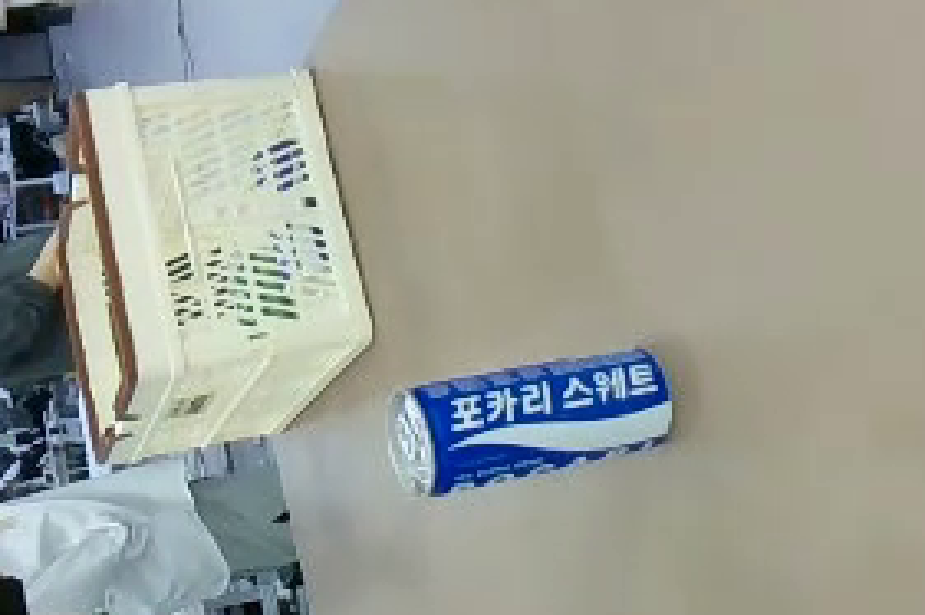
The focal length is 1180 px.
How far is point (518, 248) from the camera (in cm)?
69.9
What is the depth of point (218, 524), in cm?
219.6
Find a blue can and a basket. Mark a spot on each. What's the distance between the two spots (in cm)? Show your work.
Blue can: at (465, 432), depth ≈ 54.2 cm
Basket: at (215, 297), depth ≈ 91.8 cm
Difference across the image ≈ 20.0 cm
Depth difference = 91.8 − 54.2 = 37.6 cm
Straight-line distance = √(difference across the image² + depth difference²) = √(20.0² + 37.6²) = 42.6 cm
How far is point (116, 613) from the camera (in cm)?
215.0
